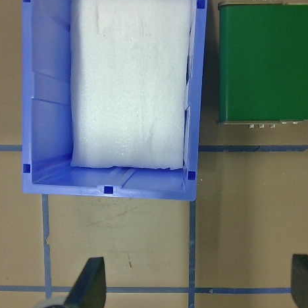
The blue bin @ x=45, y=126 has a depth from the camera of 38.9 cm.
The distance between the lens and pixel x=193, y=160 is 34.7 cm.
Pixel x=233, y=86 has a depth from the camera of 39.9 cm.
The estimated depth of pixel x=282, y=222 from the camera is 48.5 cm.
